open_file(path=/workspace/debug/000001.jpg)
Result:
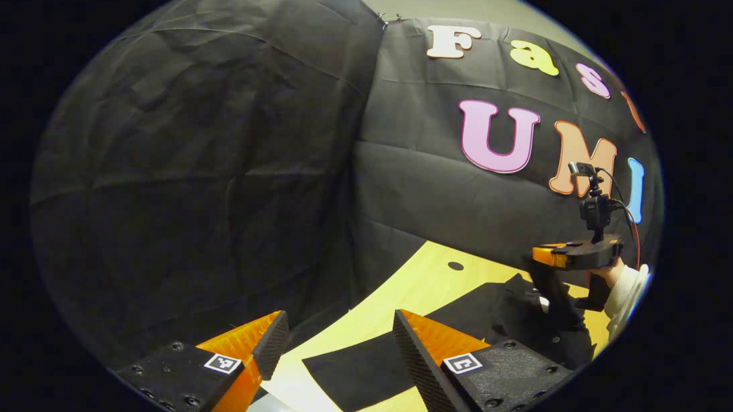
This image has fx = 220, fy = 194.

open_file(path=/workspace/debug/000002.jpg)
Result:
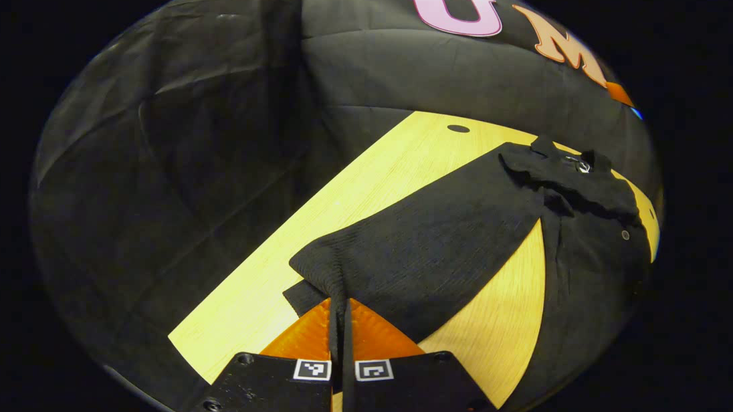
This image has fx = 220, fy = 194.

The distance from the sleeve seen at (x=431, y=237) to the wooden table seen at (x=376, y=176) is 14.0cm.
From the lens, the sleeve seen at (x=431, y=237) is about 21.0cm away.
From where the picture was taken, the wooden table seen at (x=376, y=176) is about 30.9cm away.
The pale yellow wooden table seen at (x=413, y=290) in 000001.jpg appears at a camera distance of 44.7cm.
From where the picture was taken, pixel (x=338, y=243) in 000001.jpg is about 90.6cm away.
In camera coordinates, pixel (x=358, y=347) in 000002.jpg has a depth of 7.9cm.
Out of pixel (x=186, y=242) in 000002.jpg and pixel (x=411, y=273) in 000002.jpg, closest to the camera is pixel (x=411, y=273) in 000002.jpg.
